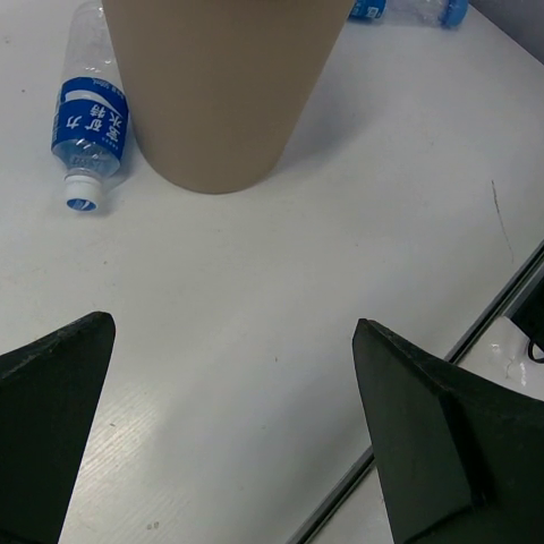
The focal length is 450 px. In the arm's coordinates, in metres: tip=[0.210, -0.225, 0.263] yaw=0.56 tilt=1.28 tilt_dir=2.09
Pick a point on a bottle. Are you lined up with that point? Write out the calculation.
Bottle: at (92, 110)
Where the gripper would land if lowered vertically: (196, 407)
Error right in the picture ~ -0.110 m
Error up in the picture ~ 0.246 m
Picture right, in the arm's axes = (cos(yaw), sin(yaw)) = (cos(0.56), sin(0.56)) = (0.847, 0.531)
Picture up, in the arm's axes = (-sin(yaw), cos(yaw)) = (-0.531, 0.847)
Move = error right * picture right + error up * picture up = -0.110 * (0.847, 0.531) + 0.246 * (-0.531, 0.847) = (-0.224, 0.150) m
Target = tip + move = (0.210, -0.225) + (-0.224, 0.150) = (-0.014, -0.075) m
Length of the move = sqrt((-0.224)**2 + 0.150**2) = 0.270 m
Lined up (within 0.02 m)? 0.270 >= 0.02, so no
